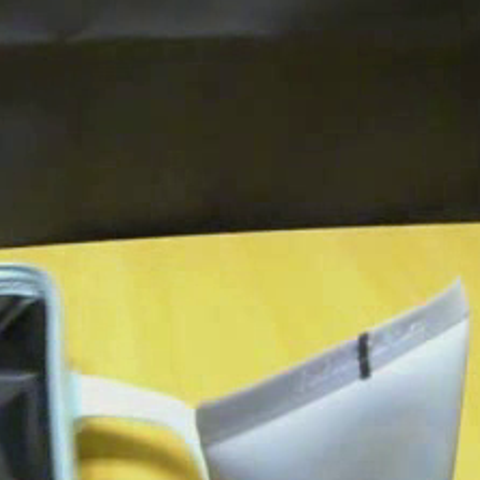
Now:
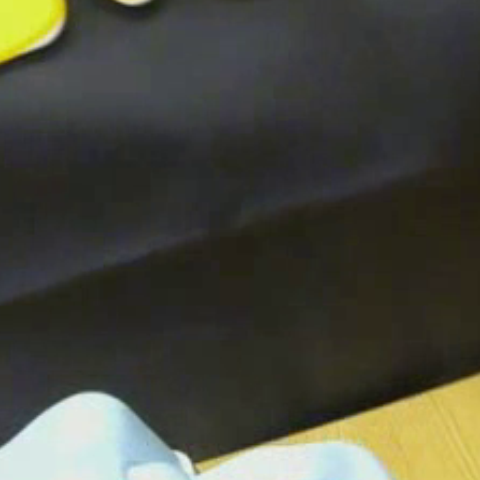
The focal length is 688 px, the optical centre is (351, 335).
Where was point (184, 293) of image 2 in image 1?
[10, 96]
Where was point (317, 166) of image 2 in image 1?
[161, 14]
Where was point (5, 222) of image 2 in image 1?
out of view
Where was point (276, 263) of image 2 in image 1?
[97, 88]
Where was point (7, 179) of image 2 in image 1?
out of view
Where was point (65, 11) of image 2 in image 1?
out of view
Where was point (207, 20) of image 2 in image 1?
out of view
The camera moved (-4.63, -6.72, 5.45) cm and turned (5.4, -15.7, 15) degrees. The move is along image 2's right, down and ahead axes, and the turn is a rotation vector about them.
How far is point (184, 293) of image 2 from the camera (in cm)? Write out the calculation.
In image 1: (10, 96)
Lens distortion: too large to triangulate
Depth by eye ≈ 44.2 cm
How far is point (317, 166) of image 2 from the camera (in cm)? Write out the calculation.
In image 1: (161, 14)
Lens distortion: too large to triangulate
Depth by eye ≈ 42.0 cm
